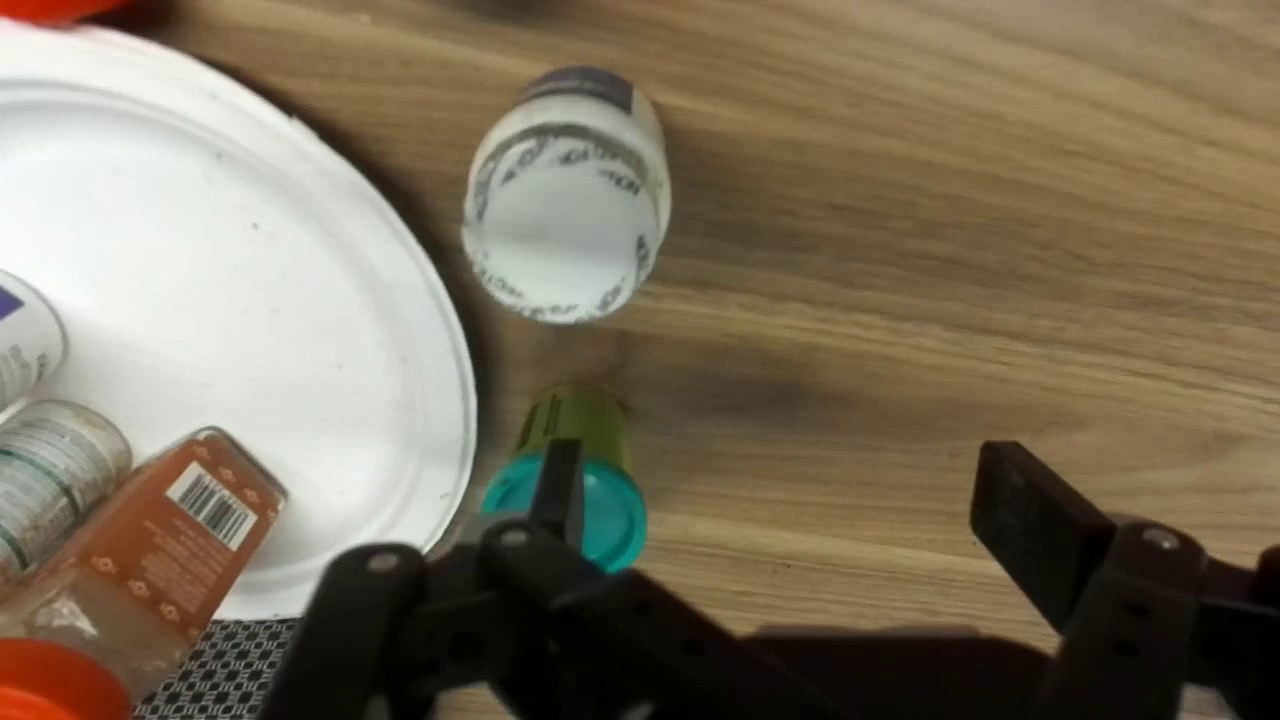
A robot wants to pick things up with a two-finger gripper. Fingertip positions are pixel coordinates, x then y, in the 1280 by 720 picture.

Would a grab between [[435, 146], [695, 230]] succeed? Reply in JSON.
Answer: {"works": true}

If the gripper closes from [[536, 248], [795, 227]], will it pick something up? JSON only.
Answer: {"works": false, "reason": "finger_hits_object"}

